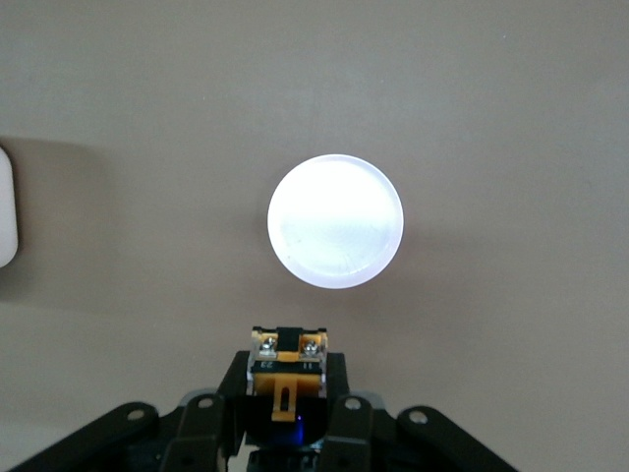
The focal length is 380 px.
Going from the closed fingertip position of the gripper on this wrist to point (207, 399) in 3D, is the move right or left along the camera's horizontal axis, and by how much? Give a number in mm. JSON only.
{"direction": "left", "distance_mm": 24}

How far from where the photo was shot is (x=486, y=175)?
0.509 meters

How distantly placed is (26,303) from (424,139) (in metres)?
0.658

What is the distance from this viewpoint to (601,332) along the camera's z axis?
1.759 ft

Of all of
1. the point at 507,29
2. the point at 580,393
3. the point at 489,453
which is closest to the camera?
the point at 489,453

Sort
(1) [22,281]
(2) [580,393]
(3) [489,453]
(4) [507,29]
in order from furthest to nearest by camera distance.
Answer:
(1) [22,281] → (2) [580,393] → (4) [507,29] → (3) [489,453]

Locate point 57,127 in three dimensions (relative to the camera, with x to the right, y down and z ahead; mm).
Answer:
(-374, -159, 543)

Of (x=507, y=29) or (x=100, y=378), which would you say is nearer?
(x=507, y=29)

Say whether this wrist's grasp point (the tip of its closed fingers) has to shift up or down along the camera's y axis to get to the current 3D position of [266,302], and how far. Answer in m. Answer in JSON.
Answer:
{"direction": "down", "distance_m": 0.037}

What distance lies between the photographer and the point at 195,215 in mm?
551

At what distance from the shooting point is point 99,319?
23.43 inches

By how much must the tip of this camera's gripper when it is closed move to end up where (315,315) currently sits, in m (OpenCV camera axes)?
(0.009, 0.055, 0.401)

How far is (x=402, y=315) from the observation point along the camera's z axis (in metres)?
0.554

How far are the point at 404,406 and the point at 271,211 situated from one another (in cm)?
35.8

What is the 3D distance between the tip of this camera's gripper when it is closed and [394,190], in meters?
0.378

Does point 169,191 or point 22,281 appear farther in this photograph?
point 22,281

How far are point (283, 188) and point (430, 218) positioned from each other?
0.207 metres

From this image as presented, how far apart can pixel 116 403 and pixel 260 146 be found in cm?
48.3

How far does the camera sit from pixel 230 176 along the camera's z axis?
537 mm

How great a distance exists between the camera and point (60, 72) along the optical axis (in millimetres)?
528

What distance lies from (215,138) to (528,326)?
1.701 ft

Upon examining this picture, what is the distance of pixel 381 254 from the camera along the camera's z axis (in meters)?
0.529

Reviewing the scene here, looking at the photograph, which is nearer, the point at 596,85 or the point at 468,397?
the point at 596,85

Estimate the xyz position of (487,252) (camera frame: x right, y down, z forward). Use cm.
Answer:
(23.8, 2.0, 52.8)

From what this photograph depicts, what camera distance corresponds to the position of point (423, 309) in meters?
0.550

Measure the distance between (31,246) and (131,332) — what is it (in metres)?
0.201

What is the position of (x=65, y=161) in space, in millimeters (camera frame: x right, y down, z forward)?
(-368, -111, 552)
